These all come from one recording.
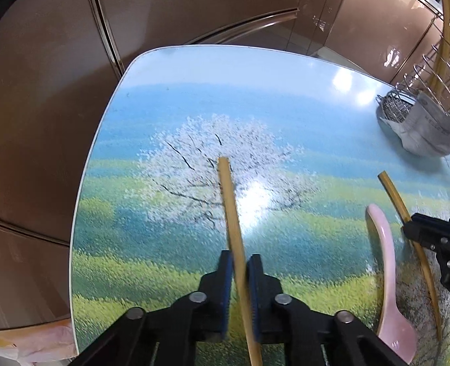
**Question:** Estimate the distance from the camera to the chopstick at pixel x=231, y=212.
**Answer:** 0.137m

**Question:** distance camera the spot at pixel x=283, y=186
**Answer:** 0.154m

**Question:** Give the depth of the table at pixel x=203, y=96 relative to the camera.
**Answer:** 0.191m

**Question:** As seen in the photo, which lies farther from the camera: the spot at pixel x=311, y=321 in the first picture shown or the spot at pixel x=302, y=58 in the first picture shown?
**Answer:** The spot at pixel x=302, y=58 in the first picture shown

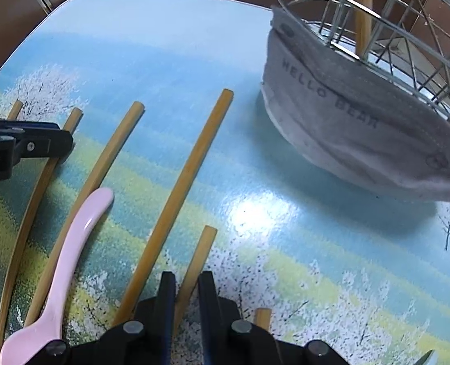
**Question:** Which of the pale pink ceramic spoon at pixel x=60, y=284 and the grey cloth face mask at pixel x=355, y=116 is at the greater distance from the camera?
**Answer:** The pale pink ceramic spoon

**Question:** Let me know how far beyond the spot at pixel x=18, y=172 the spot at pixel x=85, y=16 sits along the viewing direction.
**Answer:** 0.055m

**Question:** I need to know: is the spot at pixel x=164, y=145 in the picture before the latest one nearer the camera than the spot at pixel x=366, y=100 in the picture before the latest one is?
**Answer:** Yes

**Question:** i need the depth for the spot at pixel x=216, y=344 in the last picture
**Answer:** 0.068m

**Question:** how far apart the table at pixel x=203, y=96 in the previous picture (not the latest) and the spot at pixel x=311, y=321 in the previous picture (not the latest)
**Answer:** 0.200m

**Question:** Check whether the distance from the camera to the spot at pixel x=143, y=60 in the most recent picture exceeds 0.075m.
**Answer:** Yes

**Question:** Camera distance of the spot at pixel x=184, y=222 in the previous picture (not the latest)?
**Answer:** 0.140m

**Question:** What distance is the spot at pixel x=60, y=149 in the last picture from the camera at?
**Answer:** 0.134m

